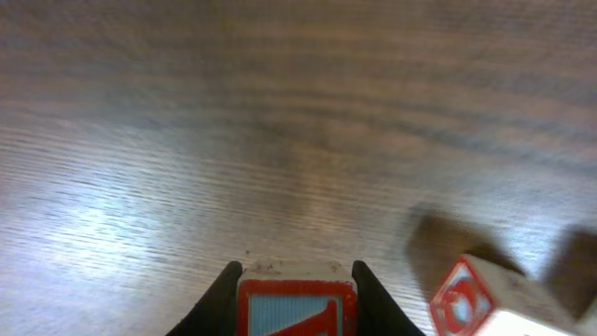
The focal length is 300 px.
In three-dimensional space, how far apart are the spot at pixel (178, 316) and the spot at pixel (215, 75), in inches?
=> 4.6 inches
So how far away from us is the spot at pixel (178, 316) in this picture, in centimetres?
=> 14.7 centimetres
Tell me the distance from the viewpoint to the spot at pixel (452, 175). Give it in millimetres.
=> 109 millimetres
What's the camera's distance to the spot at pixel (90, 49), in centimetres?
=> 11.2 centimetres
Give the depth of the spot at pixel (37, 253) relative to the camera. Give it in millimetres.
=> 146 millimetres
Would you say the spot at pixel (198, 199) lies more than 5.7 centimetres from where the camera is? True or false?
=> True
